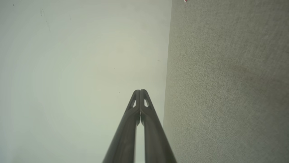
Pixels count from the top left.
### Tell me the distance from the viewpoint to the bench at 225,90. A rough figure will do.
16 cm

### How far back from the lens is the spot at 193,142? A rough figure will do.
25 cm

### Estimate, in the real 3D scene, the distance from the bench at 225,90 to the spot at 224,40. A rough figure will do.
7 cm

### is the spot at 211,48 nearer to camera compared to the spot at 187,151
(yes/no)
Yes

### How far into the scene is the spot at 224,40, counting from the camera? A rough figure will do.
15 cm

